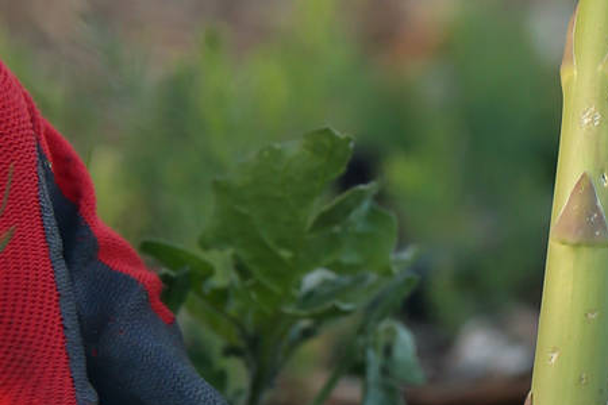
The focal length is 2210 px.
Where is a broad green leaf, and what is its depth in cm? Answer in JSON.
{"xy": [274, 212], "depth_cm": 44.6}
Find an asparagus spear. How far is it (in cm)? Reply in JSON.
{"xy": [597, 258], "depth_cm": 40.3}
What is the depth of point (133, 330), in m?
0.419
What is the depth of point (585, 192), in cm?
40.3
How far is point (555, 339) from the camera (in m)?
0.406
